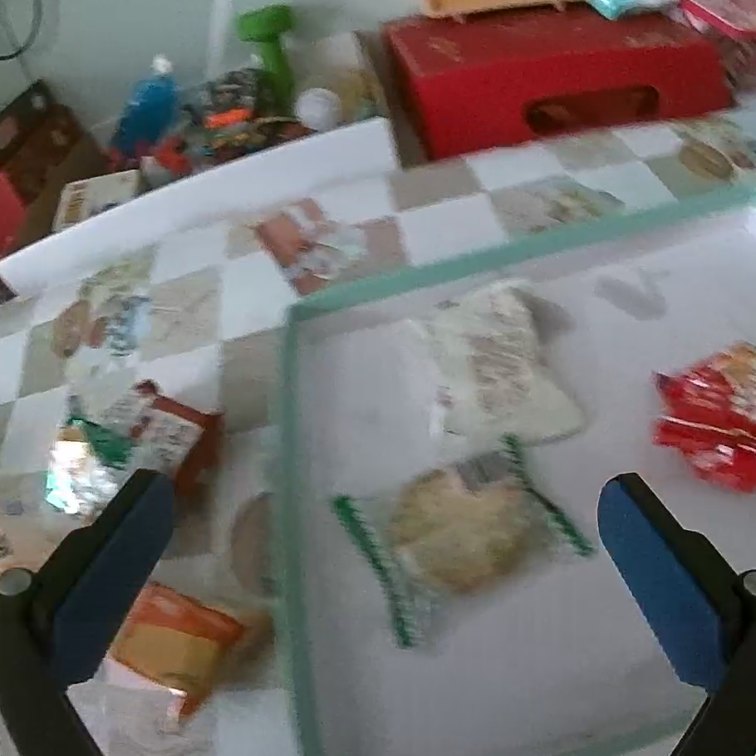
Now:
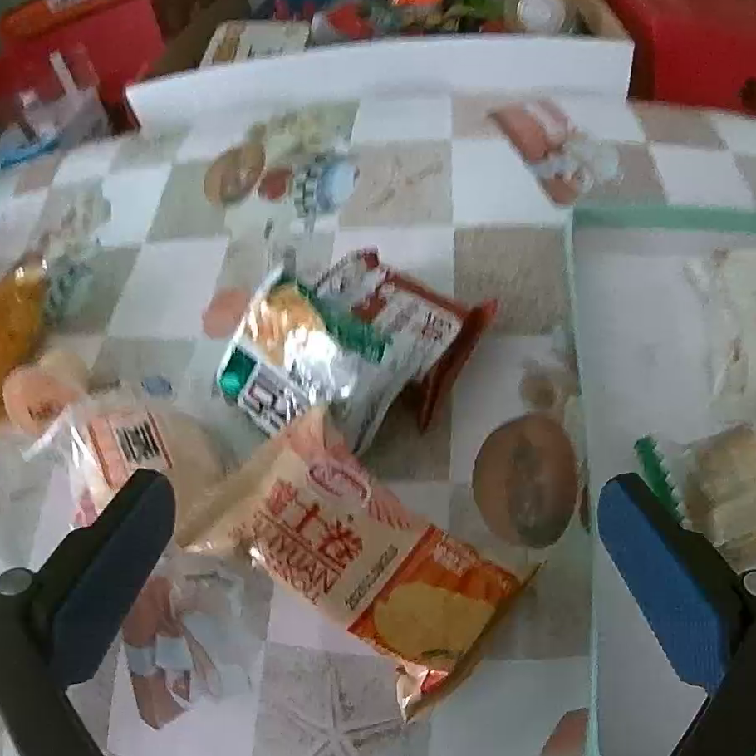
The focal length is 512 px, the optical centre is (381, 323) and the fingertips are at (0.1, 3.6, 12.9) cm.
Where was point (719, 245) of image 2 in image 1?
[444, 296]
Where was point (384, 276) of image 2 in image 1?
[153, 398]
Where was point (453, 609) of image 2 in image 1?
[182, 644]
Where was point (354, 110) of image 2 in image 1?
[154, 252]
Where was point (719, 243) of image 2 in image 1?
[445, 293]
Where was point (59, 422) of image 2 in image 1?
out of view
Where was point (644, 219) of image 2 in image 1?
[359, 296]
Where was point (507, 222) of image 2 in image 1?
[263, 327]
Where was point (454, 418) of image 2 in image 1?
[217, 502]
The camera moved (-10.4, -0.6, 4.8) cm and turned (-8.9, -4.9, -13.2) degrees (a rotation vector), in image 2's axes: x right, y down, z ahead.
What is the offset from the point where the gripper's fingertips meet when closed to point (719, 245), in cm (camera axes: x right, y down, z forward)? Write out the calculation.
Match in image 1: (444, 296)
Lens distortion: too large to triangulate
Estimated depth ≈ 21.4 cm
Right of the camera ≈ 16.9 cm
Down from the camera ≈ -3.9 cm
From the fingertips = (right, down, depth) − fingertips = (16.9, -3.9, 21.4) − (0.1, 3.6, 12.9) = (16.8, -7.5, 8.5) cm
Between the fingers? no
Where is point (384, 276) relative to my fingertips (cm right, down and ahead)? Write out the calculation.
Match in image 1: (153, 398)
Lens distortion: too large to triangulate
Estimated depth ≈ 21.6 cm
Right of the camera = (x − centre x) × depth / focal length = (384 − 381) × 21.6 / 512 = 0.1 cm
Down from the camera = (y − centre y) × depth / focal length = (276 − 323) × 21.6 / 512 = -2.0 cm
From the fingertips = (right, down, depth) − fingertips = (0.1, -2.0, 21.6) − (0.1, 3.6, 12.9) = (0.0, -5.6, 8.7) cm
Between the fingers? no
